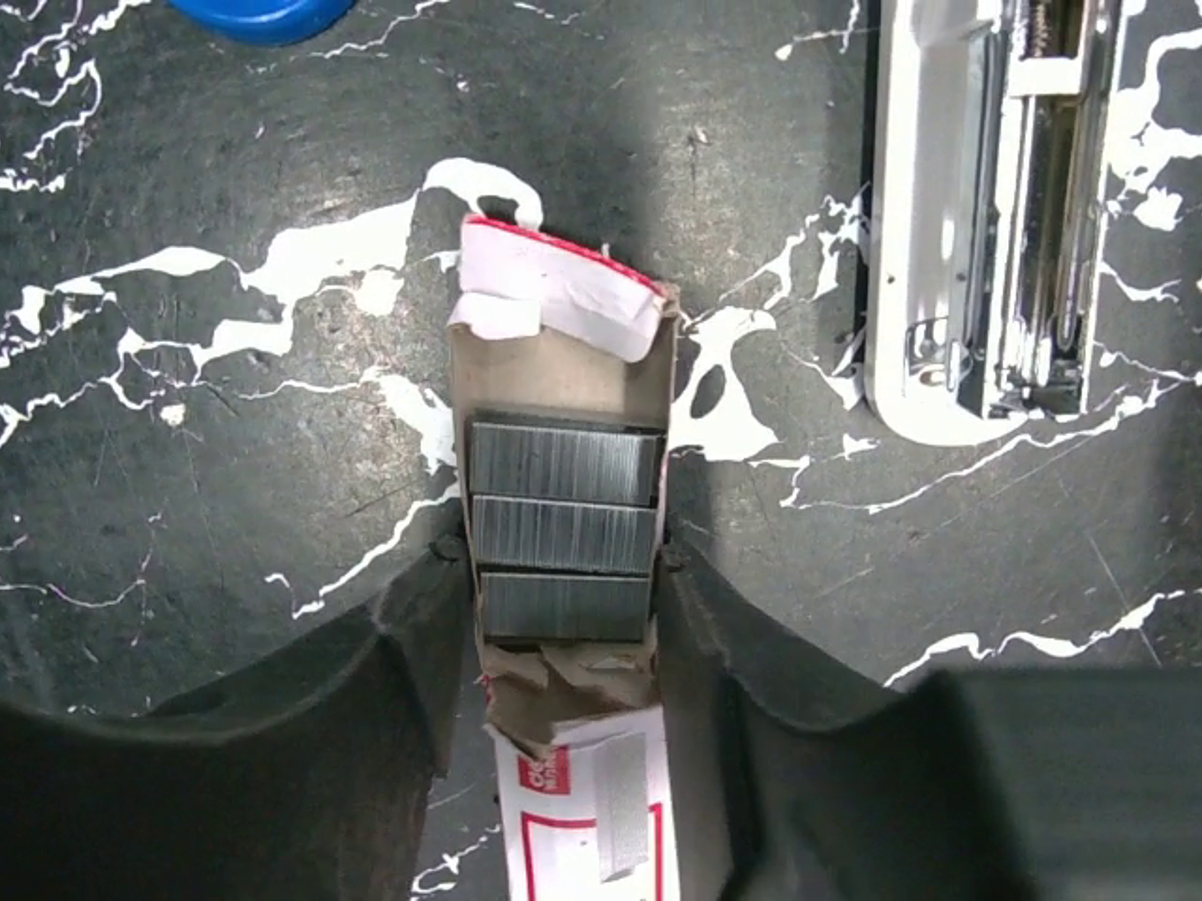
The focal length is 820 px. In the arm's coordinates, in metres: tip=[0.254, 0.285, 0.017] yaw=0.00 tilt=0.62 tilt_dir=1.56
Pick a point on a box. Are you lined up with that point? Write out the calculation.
Box: pixel (564, 320)
Where the gripper would land if lowered vertically: (559, 554)
Offset right in the picture ~ 0.001 m
Offset up in the picture ~ 0.043 m
Picture right, in the arm's axes = (cos(yaw), sin(yaw)) = (cos(0.00), sin(0.00)) = (1.000, 0.000)
Picture up, in the arm's axes = (-sin(yaw), cos(yaw)) = (0.000, 1.000)
Move = offset right * picture right + offset up * picture up = 0.001 * (1.000, 0.000) + 0.043 * (0.000, 1.000) = (0.001, 0.043) m
New position = tip + move = (0.254, 0.285) + (0.001, 0.043) = (0.255, 0.328) m
Distance to move = sqrt(0.001**2 + 0.043**2) = 0.043 m
Lined up (within 0.02 m)? 0.043 >= 0.02, so no
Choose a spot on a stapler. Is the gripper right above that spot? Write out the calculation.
Stapler: pixel (996, 66)
Where the gripper would land if lowered vertically: (559, 554)
Offset right in the picture ~ 0.060 m
Offset up in the picture ~ 0.078 m
Picture right, in the arm's axes = (cos(yaw), sin(yaw)) = (cos(0.00), sin(0.00)) = (1.000, 0.000)
Picture up, in the arm's axes = (-sin(yaw), cos(yaw)) = (0.000, 1.000)
Move = offset right * picture right + offset up * picture up = 0.060 * (1.000, 0.000) + 0.078 * (0.000, 1.000) = (0.060, 0.078) m
New position = tip + move = (0.254, 0.285) + (0.060, 0.078) = (0.314, 0.363) m
Distance to move = sqrt(0.060**2 + 0.078**2) = 0.098 m
Lined up (within 0.02 m)? 0.098 >= 0.02, so no
